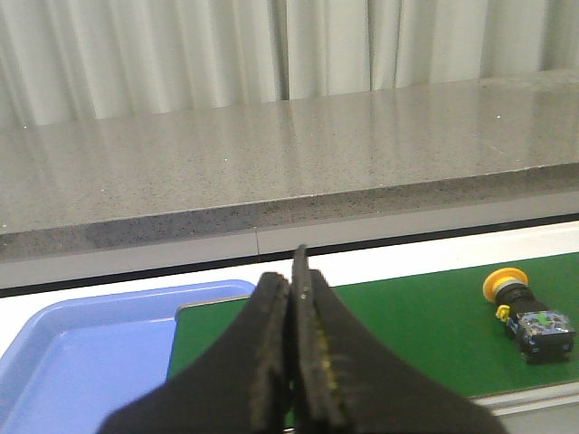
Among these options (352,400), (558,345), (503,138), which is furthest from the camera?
(503,138)

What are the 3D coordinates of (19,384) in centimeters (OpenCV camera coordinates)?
(-26.8, 18.6, 44.2)

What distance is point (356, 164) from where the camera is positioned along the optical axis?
700 mm

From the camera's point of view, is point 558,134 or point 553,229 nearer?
point 553,229

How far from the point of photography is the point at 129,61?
1.12 m

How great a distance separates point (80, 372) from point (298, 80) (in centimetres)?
91.1

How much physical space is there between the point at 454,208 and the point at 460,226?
34 millimetres

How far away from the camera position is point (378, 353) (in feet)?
0.25

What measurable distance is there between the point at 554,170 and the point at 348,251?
0.30 m

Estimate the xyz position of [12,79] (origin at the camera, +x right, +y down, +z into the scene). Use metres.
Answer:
(-0.679, -0.287, 1.091)

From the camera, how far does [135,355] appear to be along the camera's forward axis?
477mm

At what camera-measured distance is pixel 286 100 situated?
118.7cm

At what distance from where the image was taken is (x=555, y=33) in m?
1.22

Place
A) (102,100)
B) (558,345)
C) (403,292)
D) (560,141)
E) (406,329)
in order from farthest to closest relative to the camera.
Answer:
(102,100), (560,141), (403,292), (406,329), (558,345)

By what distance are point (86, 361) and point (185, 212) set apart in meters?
0.20

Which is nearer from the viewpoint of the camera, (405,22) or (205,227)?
(205,227)

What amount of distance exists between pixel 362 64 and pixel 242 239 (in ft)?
2.44

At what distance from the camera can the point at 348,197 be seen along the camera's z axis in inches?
23.69

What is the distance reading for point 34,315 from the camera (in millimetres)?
508

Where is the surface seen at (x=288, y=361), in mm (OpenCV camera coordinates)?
(0, 36, 97)

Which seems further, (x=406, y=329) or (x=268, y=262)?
(x=268, y=262)

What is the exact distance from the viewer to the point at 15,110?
113.8 centimetres

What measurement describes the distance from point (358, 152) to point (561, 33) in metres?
0.86
